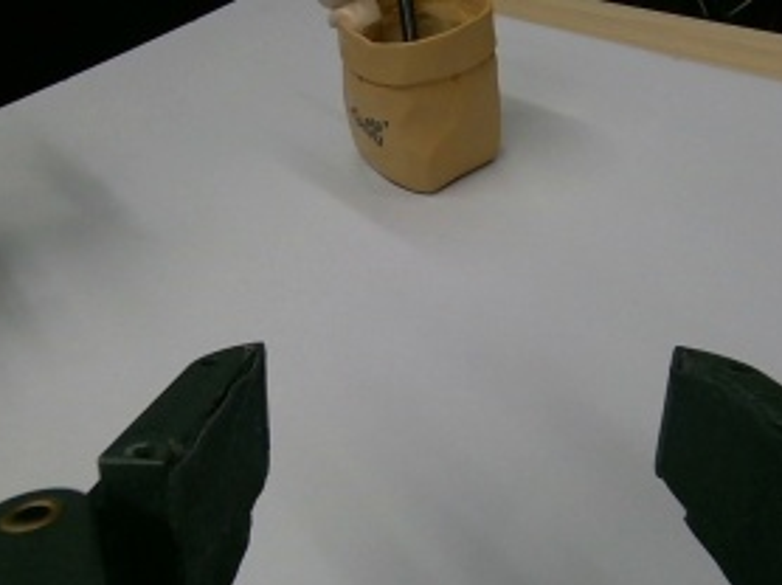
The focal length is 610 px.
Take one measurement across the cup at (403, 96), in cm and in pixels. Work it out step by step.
Real size: about 7.6 cm
Opposite edges: (343, 101), (495, 90)
Apparent size = sqrt((495 - 343)^2 + (101 - 90)^2) = 152 px
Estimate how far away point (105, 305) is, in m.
0.300
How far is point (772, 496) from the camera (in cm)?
7.3
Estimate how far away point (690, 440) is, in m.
0.090
